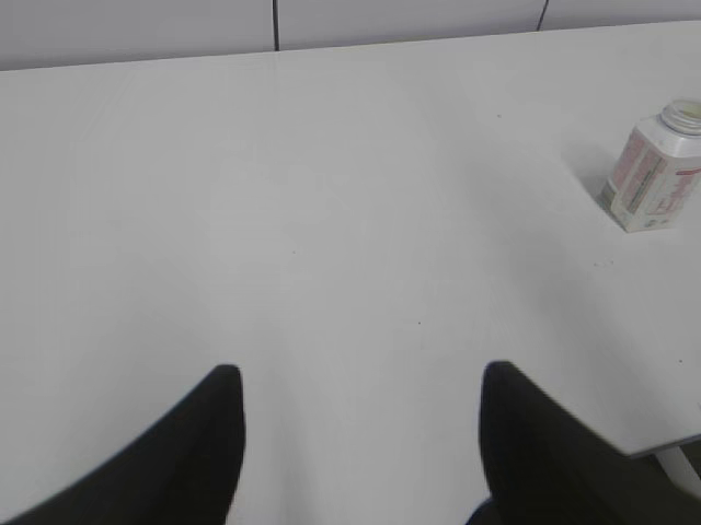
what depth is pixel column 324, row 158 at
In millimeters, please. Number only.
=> 448
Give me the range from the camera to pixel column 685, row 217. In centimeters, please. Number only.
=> 41
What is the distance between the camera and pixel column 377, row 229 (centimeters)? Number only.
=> 39
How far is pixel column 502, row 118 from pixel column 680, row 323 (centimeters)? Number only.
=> 23
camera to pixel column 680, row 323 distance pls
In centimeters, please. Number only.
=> 34
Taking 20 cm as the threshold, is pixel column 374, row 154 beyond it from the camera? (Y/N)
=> Y
